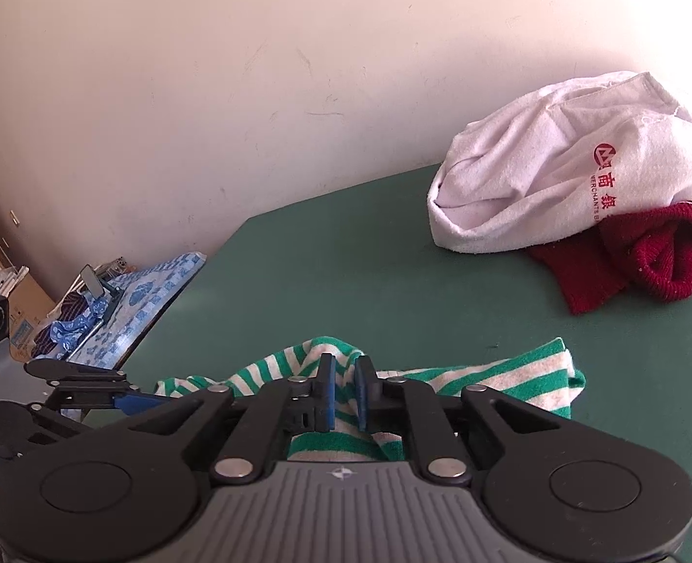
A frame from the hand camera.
The striped shirt at (x=513, y=371) lies at roughly 15.2 cm from the camera.
From the look of it, the surface at (x=441, y=558) is 3.5 cm from the camera.
In this photo, of the surface at (x=565, y=254) and the surface at (x=387, y=148), the one closer to the camera is the surface at (x=565, y=254).
